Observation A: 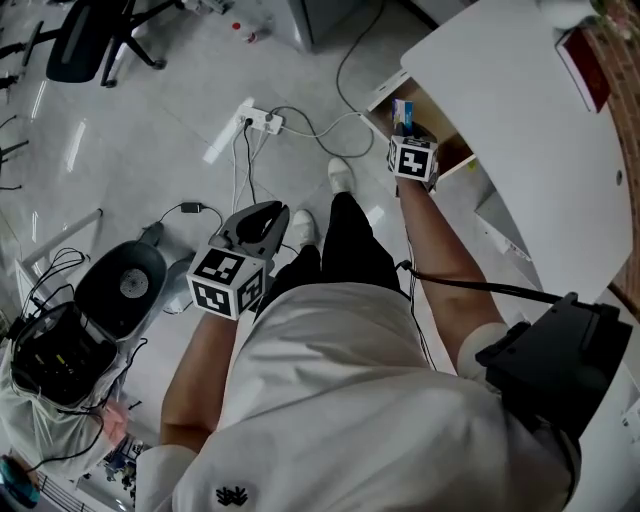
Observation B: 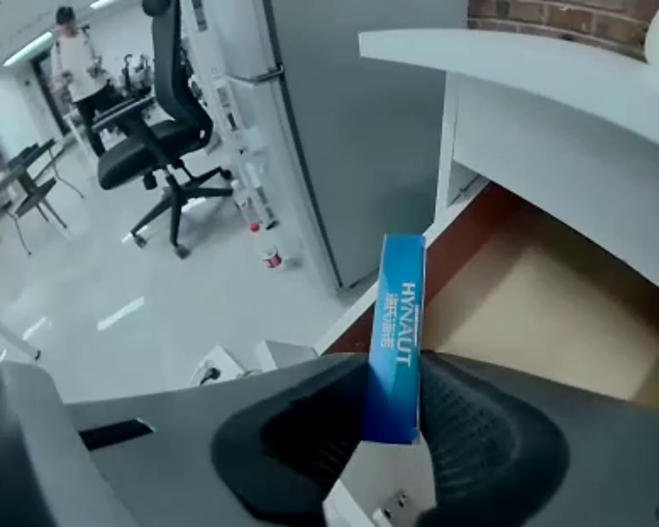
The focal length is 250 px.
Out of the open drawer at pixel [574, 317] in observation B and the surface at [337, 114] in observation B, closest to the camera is the open drawer at pixel [574, 317] in observation B.
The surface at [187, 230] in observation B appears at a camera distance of 57 in.
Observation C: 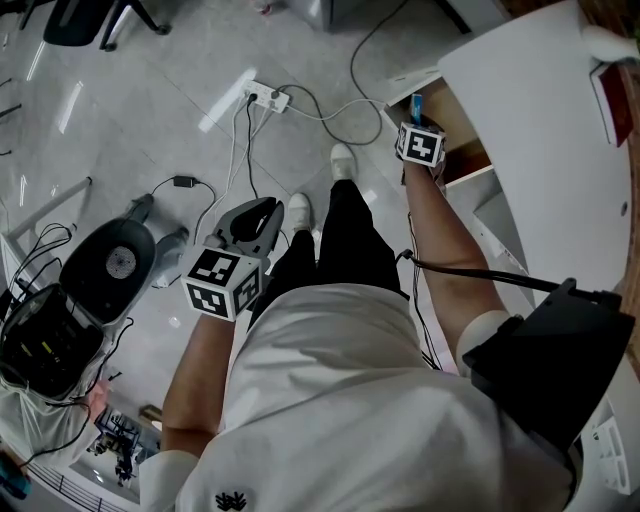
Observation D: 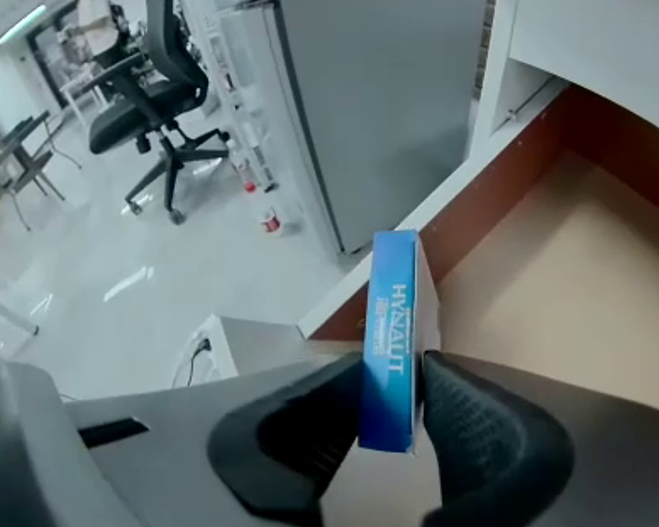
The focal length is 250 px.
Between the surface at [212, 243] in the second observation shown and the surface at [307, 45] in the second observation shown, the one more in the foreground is the surface at [307, 45] in the second observation shown.
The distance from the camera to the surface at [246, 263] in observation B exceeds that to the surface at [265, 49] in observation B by 33 in.
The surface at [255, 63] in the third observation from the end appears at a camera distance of 14 in.
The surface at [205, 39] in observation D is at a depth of 26 in.
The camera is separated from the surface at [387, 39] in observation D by 15 in.
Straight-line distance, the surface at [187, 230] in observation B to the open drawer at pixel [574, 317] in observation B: 65 in.
